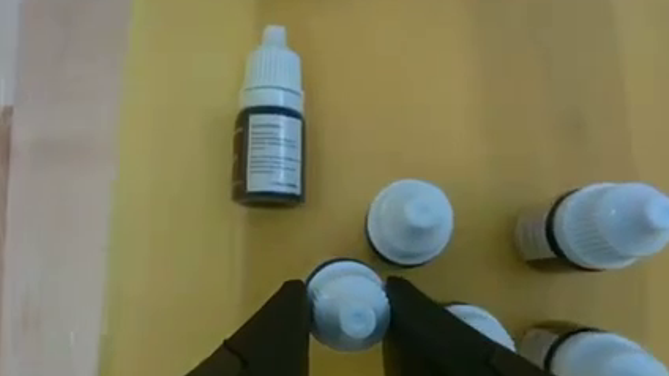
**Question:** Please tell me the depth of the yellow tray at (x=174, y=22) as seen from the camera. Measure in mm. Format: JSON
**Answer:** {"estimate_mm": 154}

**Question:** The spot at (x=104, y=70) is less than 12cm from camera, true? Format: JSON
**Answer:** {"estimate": false}

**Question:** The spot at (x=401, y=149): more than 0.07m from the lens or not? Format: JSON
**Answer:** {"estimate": true}

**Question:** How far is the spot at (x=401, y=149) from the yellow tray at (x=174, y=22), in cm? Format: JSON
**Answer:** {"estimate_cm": 7.8}

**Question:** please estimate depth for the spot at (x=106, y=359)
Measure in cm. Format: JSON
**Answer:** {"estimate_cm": 13.3}

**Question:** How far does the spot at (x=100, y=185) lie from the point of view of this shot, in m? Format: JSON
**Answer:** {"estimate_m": 0.144}

